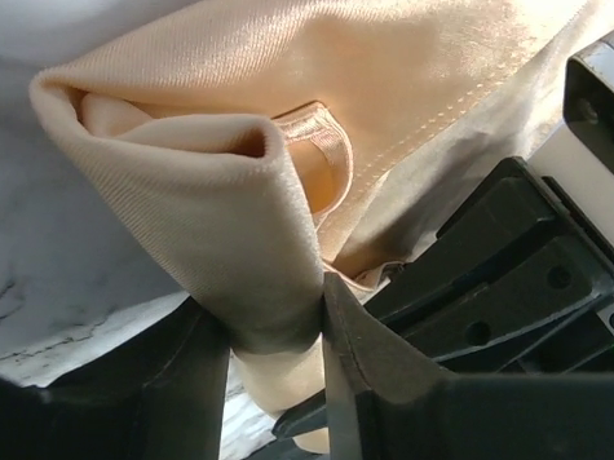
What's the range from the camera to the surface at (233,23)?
Depth: 8.8 centimetres.
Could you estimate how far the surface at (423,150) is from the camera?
Maybe 18.9 centimetres.
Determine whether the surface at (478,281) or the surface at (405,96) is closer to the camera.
The surface at (405,96) is in front.
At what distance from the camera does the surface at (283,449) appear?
Looks like 39.9 centimetres.
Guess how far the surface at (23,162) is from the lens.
Its depth is about 8.5 centimetres.
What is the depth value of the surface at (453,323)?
I'd say 17.9 centimetres.
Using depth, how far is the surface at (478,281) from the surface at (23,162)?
Somewhere around 15.1 centimetres.
